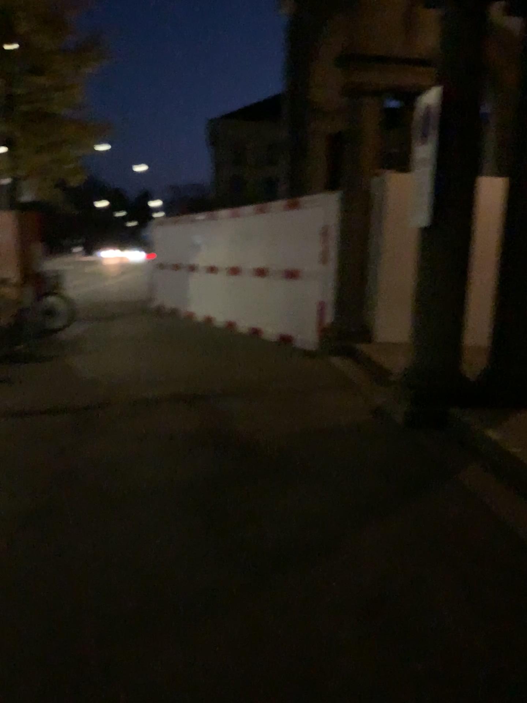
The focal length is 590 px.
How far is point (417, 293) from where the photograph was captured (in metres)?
4.67

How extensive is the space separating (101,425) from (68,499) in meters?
1.41

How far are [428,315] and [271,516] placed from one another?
2.30 metres

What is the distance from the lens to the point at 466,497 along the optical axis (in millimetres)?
3359

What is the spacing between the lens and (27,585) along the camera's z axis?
241 centimetres

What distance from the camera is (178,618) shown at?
220 centimetres

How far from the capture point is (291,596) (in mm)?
2359

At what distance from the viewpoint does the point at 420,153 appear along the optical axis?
4.52 m

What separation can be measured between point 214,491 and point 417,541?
116 cm

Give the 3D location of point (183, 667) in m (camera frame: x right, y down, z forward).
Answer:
(-0.26, 1.05, 1.93)

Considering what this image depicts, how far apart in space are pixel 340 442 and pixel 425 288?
4.56ft

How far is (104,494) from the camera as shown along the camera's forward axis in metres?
3.34

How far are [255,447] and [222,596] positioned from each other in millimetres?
1828

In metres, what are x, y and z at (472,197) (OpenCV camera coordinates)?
(1.62, -1.13, 4.58)

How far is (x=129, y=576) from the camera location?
2.48 metres

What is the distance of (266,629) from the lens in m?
2.14

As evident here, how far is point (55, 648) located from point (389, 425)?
3154 millimetres

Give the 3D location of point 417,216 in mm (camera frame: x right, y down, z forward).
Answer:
(1200, -983, 4598)
